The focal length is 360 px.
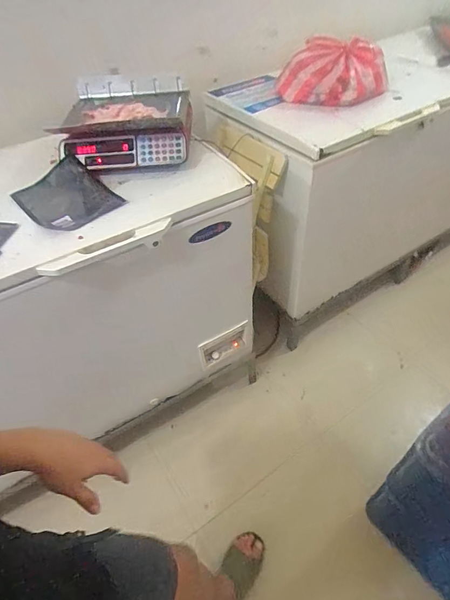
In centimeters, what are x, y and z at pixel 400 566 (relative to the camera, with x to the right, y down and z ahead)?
(56.5, 85.9, 115.5)

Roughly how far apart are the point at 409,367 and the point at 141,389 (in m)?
1.223

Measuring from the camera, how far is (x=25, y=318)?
1.023 metres

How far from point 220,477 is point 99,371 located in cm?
64.2

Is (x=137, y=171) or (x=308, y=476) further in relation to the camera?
(x=308, y=476)

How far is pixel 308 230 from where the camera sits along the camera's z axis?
4.424 ft

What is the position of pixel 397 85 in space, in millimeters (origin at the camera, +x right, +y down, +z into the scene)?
(615, -765, 1276)

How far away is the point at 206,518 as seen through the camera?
52.19 inches

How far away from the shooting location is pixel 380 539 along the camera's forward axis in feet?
3.965

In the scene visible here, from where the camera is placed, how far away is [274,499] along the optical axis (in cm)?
134.1

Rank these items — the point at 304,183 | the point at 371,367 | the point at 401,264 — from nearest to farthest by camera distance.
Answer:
1. the point at 304,183
2. the point at 371,367
3. the point at 401,264

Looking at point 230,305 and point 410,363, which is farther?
point 410,363

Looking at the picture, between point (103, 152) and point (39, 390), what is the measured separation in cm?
78.7

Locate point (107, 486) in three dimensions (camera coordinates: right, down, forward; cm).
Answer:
(-44.3, 70.4, 135.2)

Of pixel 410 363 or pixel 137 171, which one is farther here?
pixel 410 363

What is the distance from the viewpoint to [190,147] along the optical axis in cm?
101.4

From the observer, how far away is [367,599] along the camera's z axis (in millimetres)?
1137

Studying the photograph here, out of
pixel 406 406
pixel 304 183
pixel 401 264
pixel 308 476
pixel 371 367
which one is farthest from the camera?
pixel 401 264

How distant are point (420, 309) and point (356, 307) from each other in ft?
1.093

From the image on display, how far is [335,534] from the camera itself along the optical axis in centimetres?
125.0

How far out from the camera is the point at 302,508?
131.0 cm

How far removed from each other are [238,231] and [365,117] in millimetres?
677

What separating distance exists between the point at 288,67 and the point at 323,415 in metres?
1.343
